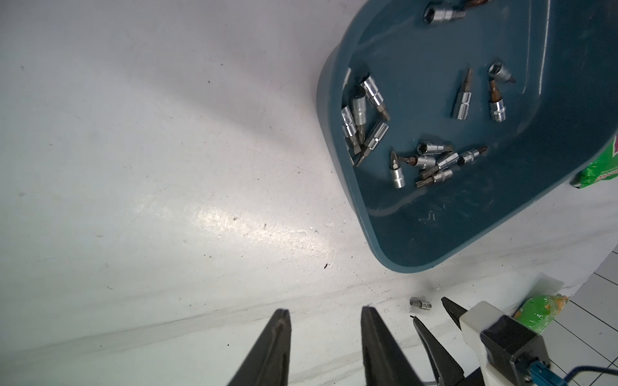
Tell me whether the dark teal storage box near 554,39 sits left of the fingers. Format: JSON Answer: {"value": false}
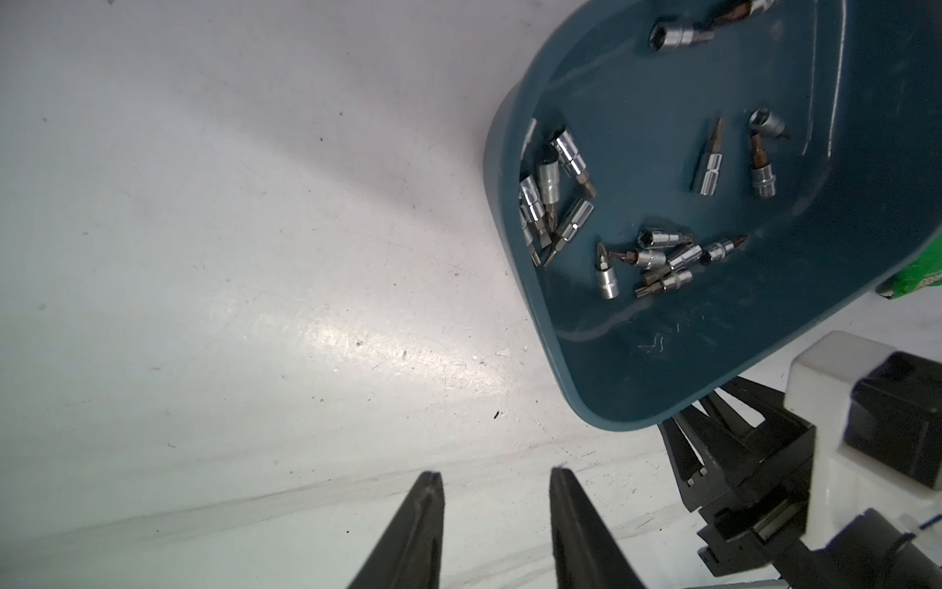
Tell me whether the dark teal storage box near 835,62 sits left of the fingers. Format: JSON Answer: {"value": false}
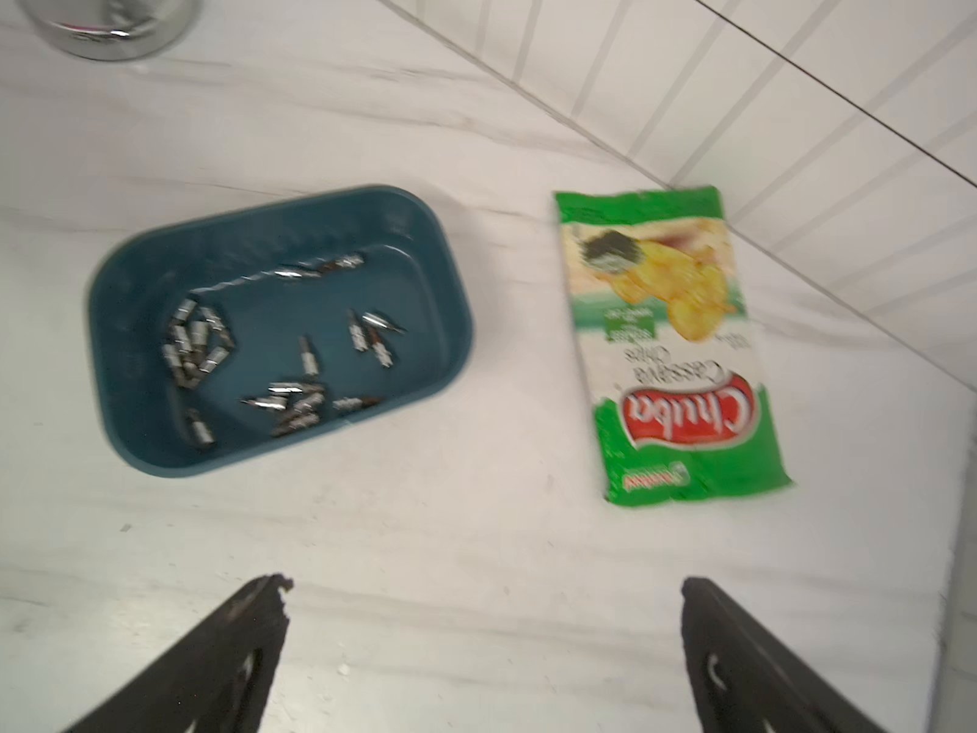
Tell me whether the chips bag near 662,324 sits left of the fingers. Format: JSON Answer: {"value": false}
